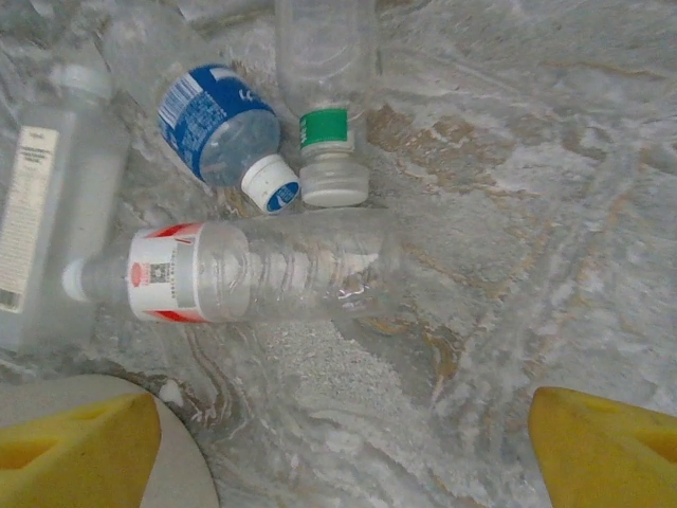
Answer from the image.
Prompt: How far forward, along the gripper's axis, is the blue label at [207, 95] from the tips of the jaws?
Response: 0.184 m.

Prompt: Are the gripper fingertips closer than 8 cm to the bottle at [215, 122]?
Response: No.

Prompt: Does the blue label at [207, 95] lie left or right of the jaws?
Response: Left.

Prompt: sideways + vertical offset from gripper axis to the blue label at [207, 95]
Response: Left: 0.076 m, up: 0.054 m.

